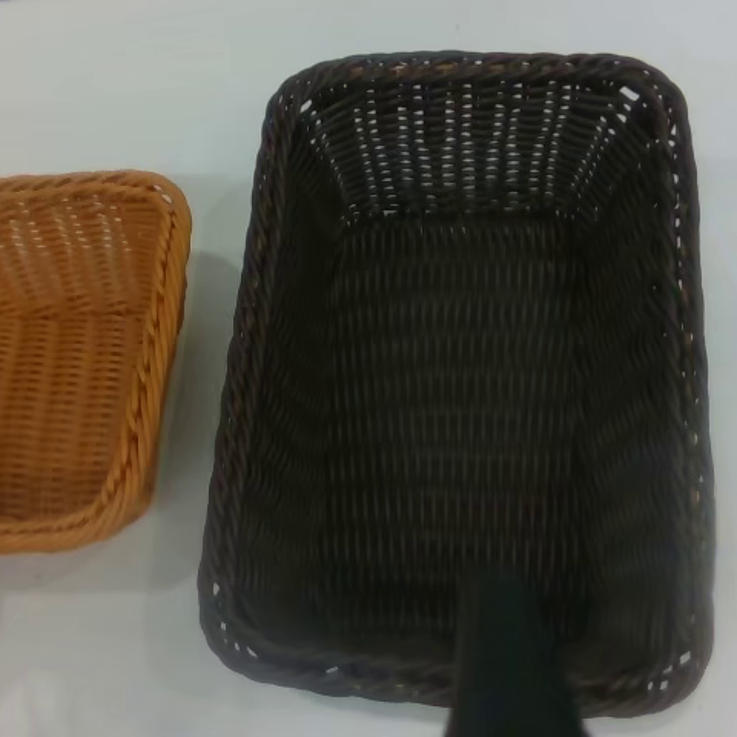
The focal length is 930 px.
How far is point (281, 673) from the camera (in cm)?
35.9
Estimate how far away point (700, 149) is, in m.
0.543
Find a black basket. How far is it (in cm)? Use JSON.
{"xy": [467, 387], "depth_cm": 48.6}
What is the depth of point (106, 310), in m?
0.545
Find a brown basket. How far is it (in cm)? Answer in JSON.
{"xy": [6, 310], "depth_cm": 55.6}
